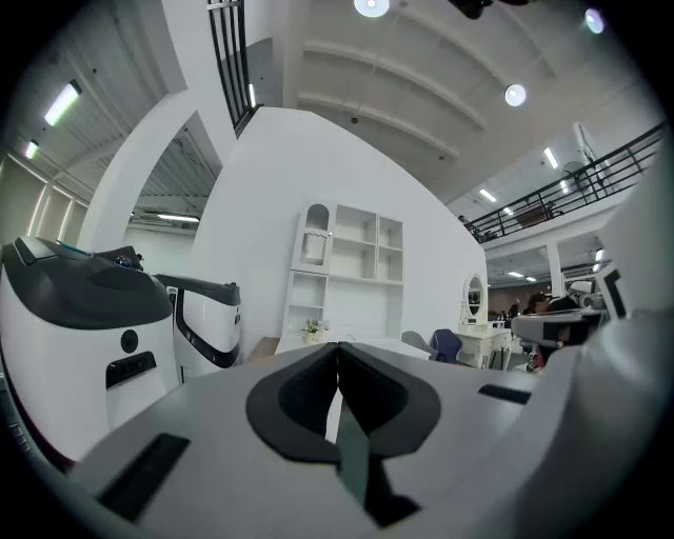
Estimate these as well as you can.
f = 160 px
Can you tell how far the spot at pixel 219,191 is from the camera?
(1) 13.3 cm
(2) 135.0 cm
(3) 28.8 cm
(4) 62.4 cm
(2)
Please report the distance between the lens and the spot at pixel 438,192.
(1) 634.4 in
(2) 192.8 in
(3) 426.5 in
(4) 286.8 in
(2)
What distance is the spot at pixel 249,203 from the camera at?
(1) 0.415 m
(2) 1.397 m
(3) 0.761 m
(2)
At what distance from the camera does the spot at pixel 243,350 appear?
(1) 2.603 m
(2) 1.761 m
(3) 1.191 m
(3)
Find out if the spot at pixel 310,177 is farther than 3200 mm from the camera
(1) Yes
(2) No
(2)
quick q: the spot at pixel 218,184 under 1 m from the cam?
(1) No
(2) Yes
(1)
